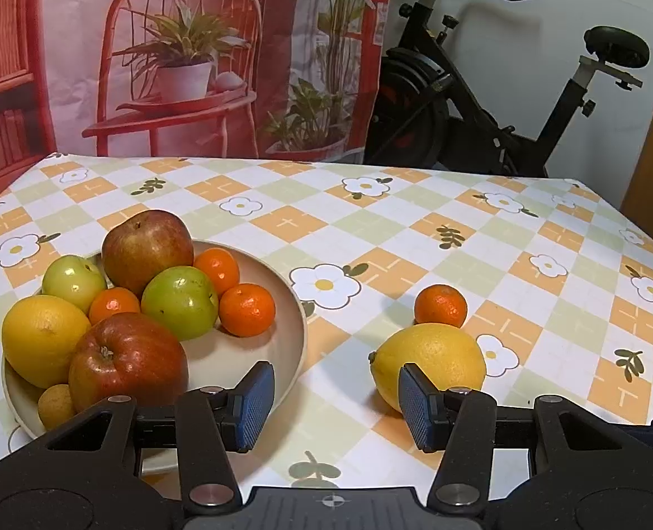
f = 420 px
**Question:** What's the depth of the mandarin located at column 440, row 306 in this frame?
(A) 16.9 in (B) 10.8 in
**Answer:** (B) 10.8 in

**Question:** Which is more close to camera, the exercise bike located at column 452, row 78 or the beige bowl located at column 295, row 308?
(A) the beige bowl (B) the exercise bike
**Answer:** (A) the beige bowl

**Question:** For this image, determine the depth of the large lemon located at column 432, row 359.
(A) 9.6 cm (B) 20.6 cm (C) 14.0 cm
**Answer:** (B) 20.6 cm

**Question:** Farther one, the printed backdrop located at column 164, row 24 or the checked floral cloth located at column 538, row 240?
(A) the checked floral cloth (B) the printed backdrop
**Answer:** (B) the printed backdrop

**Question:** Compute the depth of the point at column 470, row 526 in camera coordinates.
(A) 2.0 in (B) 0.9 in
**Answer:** (A) 2.0 in

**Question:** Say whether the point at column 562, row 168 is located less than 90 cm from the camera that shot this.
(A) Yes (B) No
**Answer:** (B) No

